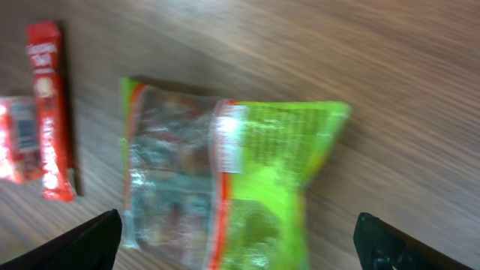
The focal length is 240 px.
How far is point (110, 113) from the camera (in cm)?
20.4
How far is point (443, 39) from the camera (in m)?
0.138
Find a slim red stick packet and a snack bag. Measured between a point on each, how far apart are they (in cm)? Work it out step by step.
Slim red stick packet: pixel (43, 36), depth ≈ 20.4 cm
Snack bag: pixel (20, 164), depth ≈ 20.7 cm
Difference in the image plane ≈ 11.2 cm
Depth difference = 20.7 - 20.4 = 0.3 cm
Straight-line distance = √(difference in the image plane² + depth difference²) = √(11.2² + 0.3²) = 11.2 cm
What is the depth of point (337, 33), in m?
0.152
